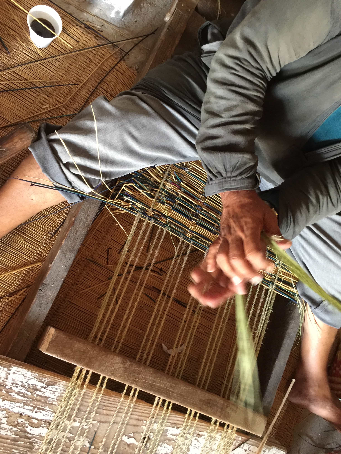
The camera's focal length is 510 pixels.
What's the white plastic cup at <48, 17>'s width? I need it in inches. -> 2.7 inches wide.
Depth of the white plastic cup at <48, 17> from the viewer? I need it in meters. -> About 0.997 meters.
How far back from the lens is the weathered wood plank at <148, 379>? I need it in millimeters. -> Its depth is about 879 millimeters.
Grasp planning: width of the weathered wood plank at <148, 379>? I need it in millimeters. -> My estimate is 41 millimeters.
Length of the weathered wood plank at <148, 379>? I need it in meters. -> Maybe 0.411 meters.
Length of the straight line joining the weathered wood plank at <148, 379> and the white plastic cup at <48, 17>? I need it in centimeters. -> Best guess: 71.8 centimeters.
